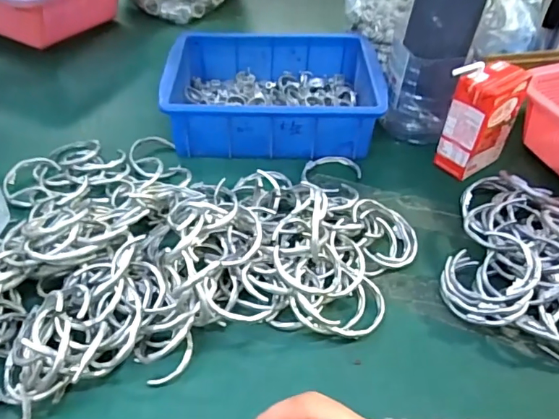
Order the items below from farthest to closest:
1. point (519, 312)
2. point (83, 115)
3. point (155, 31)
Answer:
1. point (155, 31)
2. point (83, 115)
3. point (519, 312)

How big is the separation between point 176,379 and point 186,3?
2.063 ft

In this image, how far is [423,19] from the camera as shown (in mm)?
527

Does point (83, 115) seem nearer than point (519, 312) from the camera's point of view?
No

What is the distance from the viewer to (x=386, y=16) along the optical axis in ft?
2.00

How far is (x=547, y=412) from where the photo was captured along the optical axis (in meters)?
0.35

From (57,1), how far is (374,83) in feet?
1.51

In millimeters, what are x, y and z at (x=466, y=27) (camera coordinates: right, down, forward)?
(196, -192, 506)

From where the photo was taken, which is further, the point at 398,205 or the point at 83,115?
the point at 83,115

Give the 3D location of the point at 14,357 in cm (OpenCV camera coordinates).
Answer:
(-19.0, 10.7, 33.0)

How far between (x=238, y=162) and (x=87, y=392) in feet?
0.94

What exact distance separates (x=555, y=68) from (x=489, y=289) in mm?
298

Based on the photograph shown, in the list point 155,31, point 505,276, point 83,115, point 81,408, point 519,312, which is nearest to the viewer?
point 81,408

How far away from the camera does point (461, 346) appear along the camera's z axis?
15.06 inches

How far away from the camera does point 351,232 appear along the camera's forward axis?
1.434 feet

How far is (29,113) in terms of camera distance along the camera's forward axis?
603 mm

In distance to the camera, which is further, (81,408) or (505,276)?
(505,276)

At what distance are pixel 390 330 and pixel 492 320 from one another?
0.08 metres

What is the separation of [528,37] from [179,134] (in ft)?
1.60

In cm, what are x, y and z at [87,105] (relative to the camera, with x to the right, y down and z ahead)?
(-25.9, -14.1, 62.6)

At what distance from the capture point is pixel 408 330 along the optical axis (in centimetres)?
38.8

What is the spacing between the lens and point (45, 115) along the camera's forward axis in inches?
23.65

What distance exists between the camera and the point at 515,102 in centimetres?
48.7
